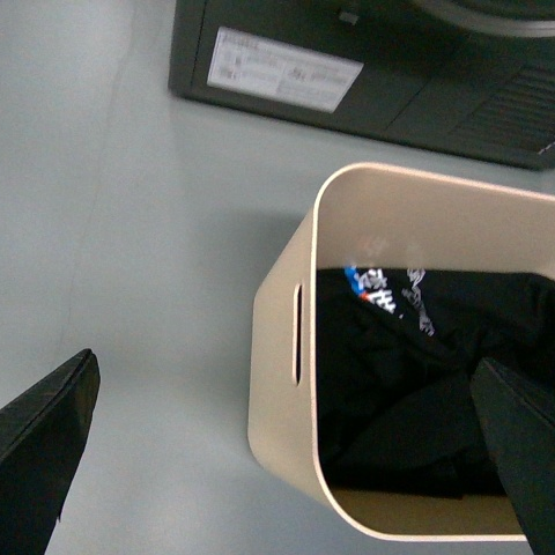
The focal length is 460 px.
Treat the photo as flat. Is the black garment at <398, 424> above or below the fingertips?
In the photo, the black garment at <398, 424> is below the fingertips.
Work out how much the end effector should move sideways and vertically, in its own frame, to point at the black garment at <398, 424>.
The gripper should go 145 mm to the right and 276 mm down.
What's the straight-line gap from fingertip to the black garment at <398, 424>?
About 394 mm from the black garment at <398, 424>.
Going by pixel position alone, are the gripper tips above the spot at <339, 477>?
Yes.
